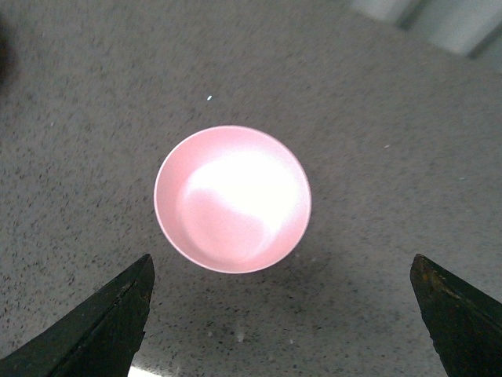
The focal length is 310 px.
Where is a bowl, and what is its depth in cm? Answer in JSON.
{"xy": [232, 199], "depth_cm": 28.4}
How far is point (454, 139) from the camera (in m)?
0.365
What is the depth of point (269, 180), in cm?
28.4
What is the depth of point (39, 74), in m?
0.296
